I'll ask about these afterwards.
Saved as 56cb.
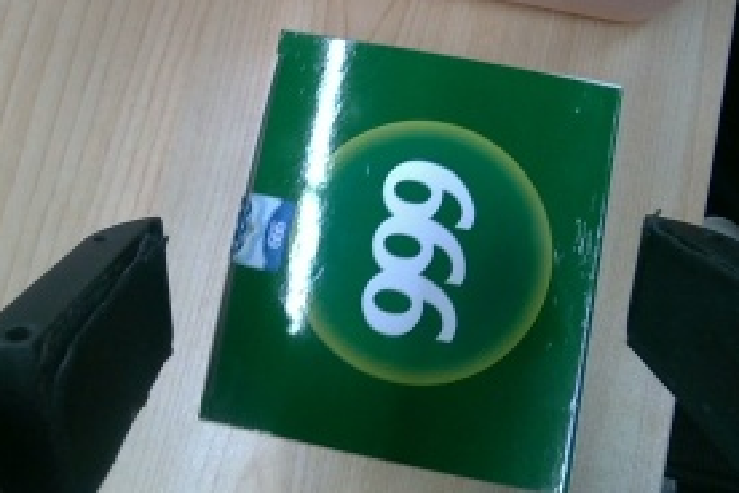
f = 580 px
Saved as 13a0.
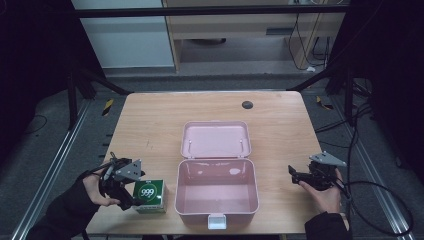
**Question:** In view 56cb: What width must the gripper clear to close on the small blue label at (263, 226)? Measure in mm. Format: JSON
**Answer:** {"answer_mm": 10}

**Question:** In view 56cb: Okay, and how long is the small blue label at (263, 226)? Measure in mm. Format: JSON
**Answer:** {"answer_mm": 16}

